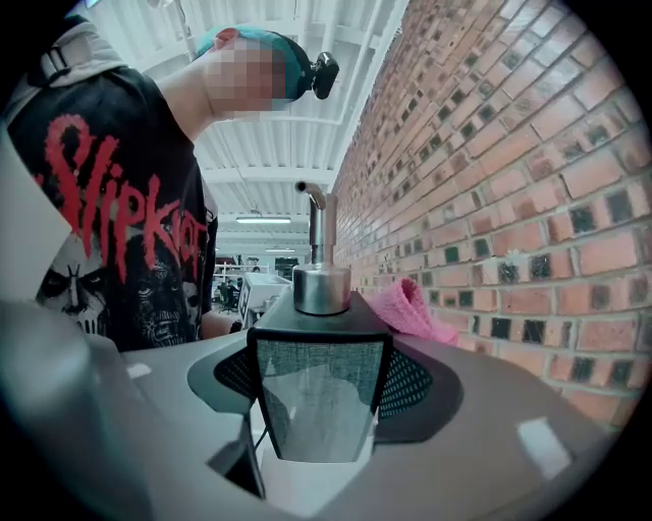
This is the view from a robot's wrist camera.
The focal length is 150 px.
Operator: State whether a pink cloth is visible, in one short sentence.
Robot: Yes, a pink cloth is visible.
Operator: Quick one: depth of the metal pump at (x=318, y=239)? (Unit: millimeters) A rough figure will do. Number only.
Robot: 89
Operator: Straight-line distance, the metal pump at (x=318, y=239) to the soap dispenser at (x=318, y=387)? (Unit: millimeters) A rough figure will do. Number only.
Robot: 78
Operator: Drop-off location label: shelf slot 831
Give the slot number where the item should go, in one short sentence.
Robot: The item should go in shelf slot 831.
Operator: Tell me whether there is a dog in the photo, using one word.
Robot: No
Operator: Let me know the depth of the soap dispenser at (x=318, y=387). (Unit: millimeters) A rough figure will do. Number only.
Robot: 61
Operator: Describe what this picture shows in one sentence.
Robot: A fisheye view shows a metal pump on a gray surface beside a brick wall, with a pink cloth behind it and a person in a black graphic shirt standing on the left.
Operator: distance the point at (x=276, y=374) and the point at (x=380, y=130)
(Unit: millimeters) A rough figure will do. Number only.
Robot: 1050
